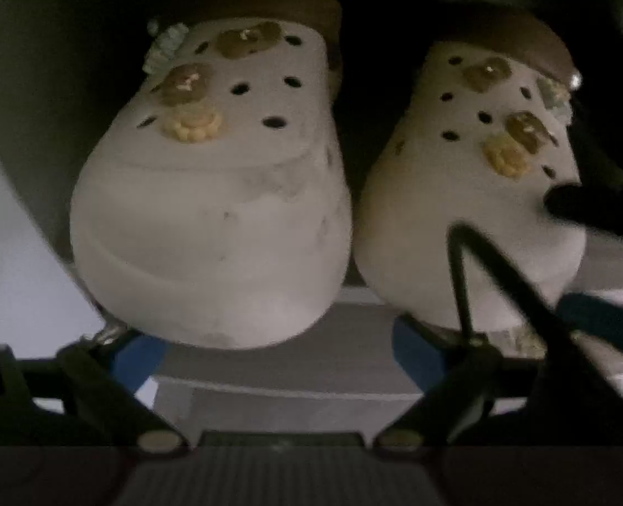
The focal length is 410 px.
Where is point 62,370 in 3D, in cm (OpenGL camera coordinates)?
(-5.8, -2.9, -8.2)

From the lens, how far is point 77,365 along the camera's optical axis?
8.4 centimetres

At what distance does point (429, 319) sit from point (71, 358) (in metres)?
0.107

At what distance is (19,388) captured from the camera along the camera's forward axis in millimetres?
69

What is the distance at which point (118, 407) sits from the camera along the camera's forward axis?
0.229ft

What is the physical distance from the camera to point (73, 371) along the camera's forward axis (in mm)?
81

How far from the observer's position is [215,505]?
47 mm

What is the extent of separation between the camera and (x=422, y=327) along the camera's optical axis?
0.128 m

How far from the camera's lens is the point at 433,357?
0.116 m

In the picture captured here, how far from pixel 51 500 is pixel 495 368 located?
0.094 metres

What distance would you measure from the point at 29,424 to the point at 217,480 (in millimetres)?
38

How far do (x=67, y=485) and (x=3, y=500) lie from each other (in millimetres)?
11

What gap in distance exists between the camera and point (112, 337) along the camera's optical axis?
111 millimetres

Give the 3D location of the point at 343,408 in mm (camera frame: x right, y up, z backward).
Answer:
(45, -209, -525)
